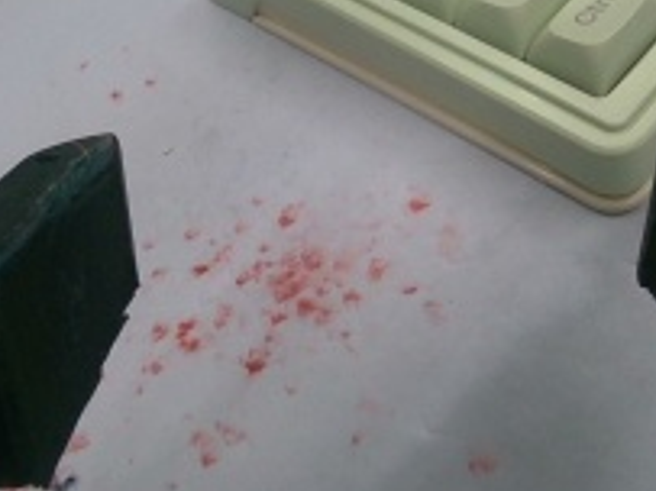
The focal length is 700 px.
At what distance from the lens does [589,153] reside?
12.8 cm

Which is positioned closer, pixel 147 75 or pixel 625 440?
pixel 625 440

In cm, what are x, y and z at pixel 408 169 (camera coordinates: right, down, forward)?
(1.9, -1.8, 16.4)

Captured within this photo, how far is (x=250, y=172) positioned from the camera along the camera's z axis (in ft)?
0.59

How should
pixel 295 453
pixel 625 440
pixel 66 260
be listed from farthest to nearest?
pixel 295 453 > pixel 625 440 > pixel 66 260

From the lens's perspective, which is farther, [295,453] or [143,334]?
[143,334]

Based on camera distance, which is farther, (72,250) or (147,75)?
(147,75)

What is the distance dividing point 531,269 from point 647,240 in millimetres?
42

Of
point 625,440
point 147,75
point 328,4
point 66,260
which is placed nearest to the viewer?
point 66,260

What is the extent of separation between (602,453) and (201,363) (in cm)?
8.5

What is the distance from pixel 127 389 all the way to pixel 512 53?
0.11m

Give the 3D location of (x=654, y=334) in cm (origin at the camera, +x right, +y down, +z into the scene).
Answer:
(6.0, 1.6, 12.6)

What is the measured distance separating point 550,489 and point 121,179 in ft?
0.29

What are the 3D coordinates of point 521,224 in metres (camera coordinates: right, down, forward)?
(0.041, -0.004, 0.146)

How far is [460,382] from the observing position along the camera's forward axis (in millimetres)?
135

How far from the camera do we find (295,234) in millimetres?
166

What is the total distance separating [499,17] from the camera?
0.14 meters

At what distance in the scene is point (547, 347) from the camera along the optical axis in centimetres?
13.2

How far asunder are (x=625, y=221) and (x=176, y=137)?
121mm

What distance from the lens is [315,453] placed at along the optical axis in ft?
0.46

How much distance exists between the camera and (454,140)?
0.533ft

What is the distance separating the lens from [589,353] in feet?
0.42

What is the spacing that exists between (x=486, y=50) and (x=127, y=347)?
10.5 cm
